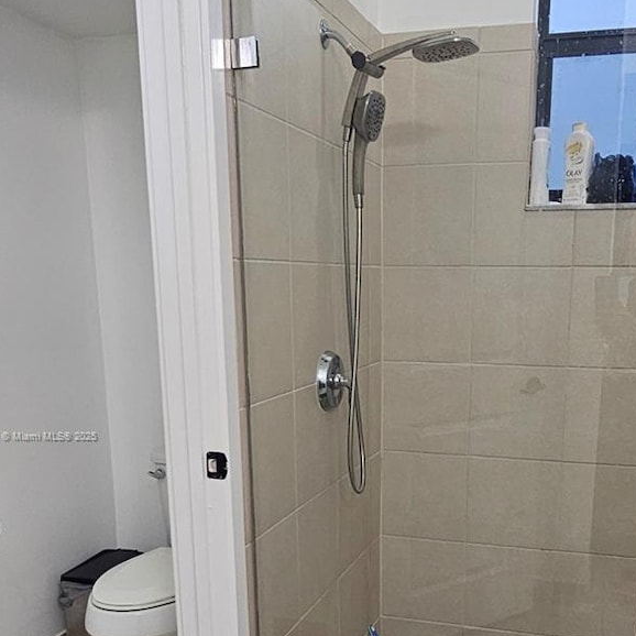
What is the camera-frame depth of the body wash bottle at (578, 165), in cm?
231.6
